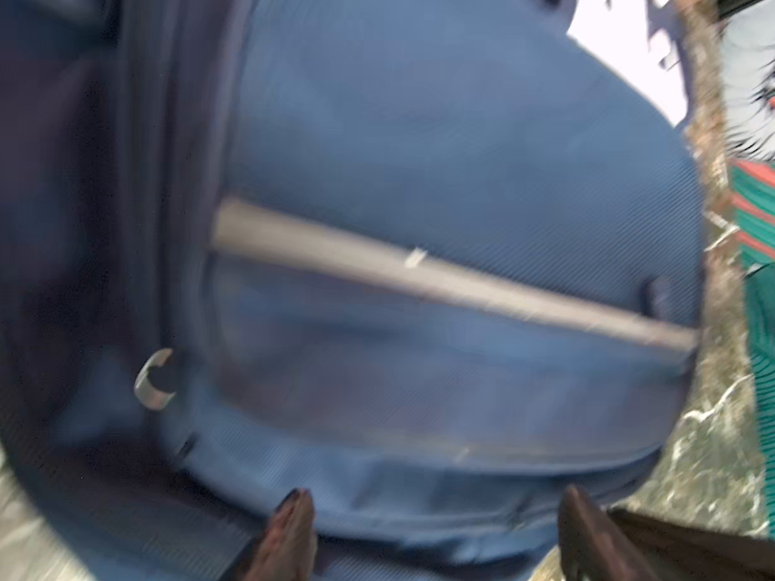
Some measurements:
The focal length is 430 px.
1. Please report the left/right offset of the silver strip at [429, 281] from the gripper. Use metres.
Should be 0.002 m left.
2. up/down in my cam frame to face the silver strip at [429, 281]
The answer is up.
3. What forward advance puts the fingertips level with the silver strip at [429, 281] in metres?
Roughly 0.059 m ahead of the tips.
